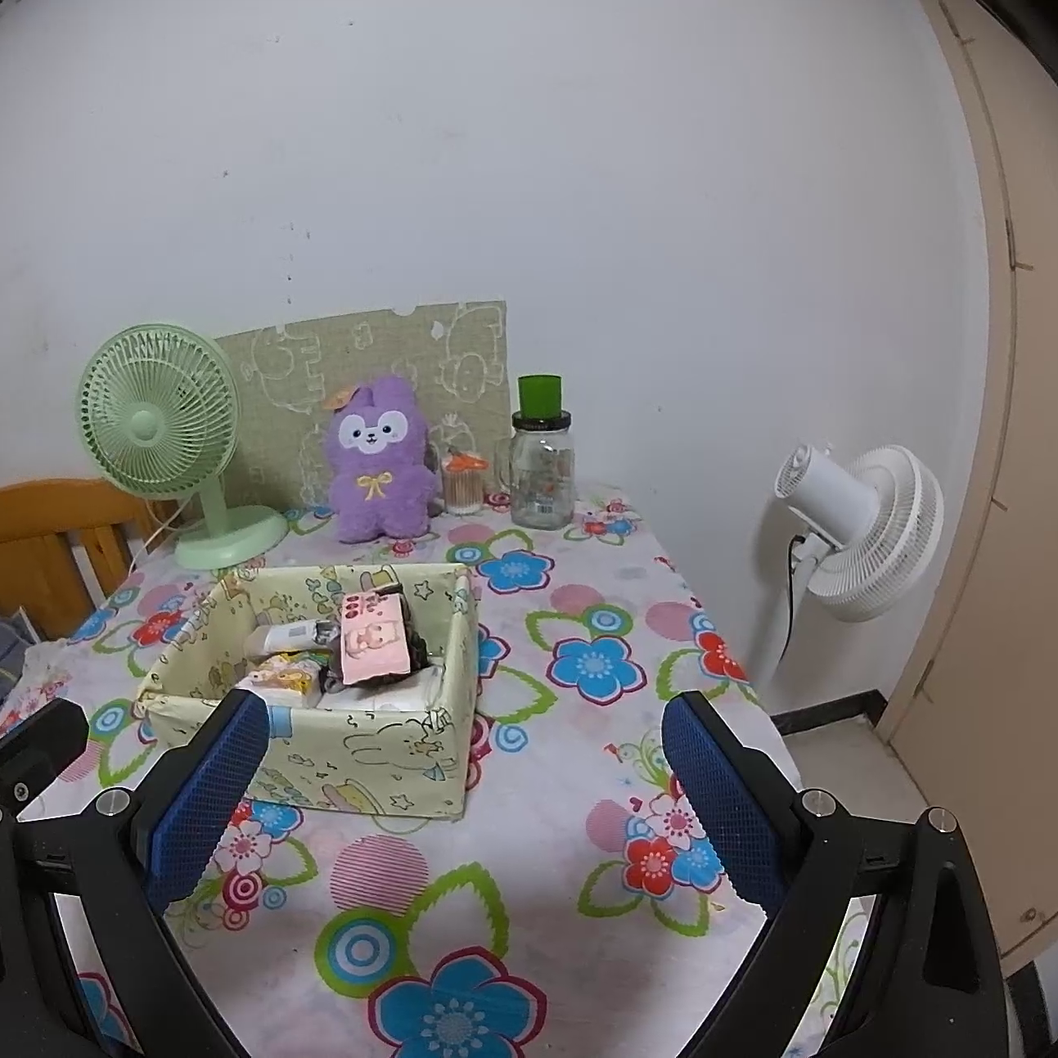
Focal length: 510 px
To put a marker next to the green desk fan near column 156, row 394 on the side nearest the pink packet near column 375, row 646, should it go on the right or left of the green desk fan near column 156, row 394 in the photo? Right.
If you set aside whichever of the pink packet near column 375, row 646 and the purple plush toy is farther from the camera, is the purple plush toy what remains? No.
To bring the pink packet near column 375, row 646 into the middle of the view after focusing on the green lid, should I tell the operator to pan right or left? Left.
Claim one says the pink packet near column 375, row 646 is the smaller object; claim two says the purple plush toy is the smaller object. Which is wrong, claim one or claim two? Claim two.
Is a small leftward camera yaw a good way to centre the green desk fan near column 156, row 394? Yes.
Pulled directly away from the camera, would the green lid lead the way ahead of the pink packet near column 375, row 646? Yes.
